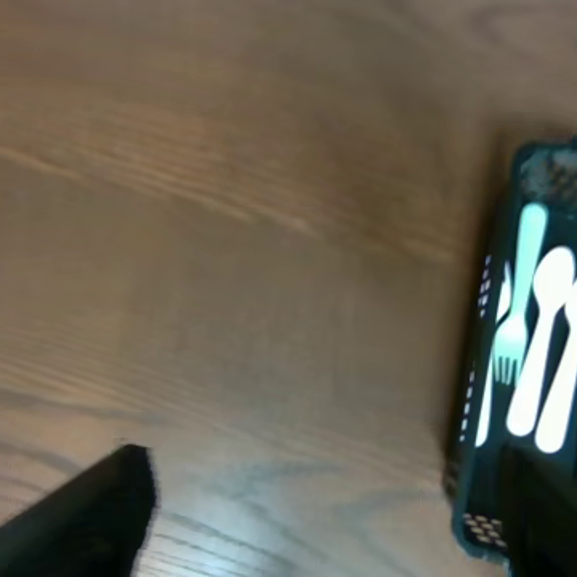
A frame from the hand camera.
In which lateral direction, left or right, does the white spoon at pixel (552,279) sit relative to the gripper?
1) right 2) left
1

if the hand moves 22 cm straight ahead, does it still fall short of the white spoon at pixel (552,279)
1) Yes 2) No
1

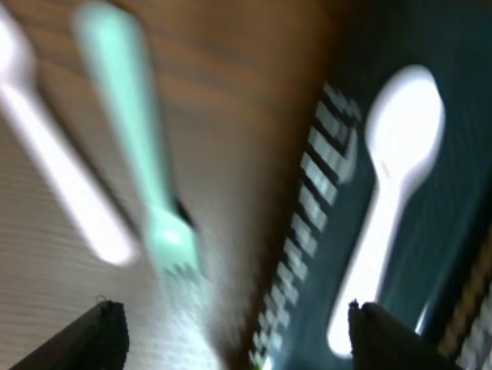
In which lateral direction, left or right, does the white spoon sit relative to the gripper?
1) left 2) right
2

if the hand moves 10 cm straight ahead, does it still fall short of the white spoon
1) No 2) Yes
2

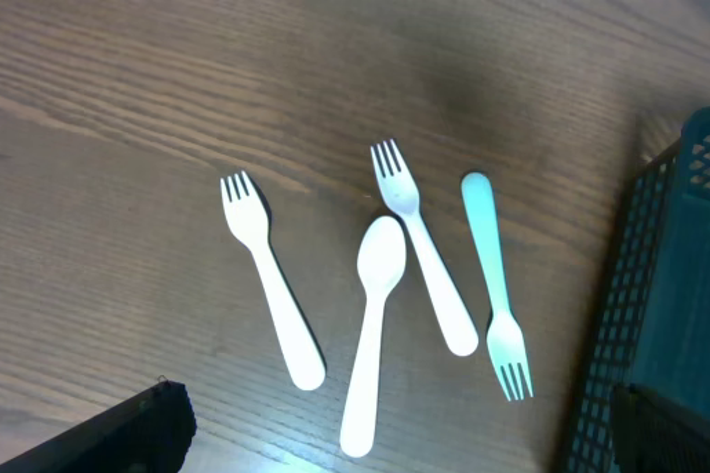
if the hand moves 10 cm straight ahead, does it still fall short of the white spoon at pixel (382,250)
1) No 2) Yes
2

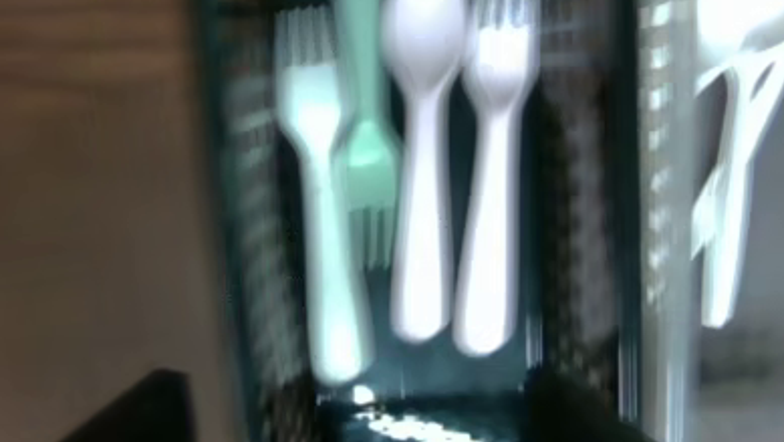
if the hand moves 39 cm straight ahead, does it still fall short of the white spoon at pixel (424,7)
1) No 2) Yes
1

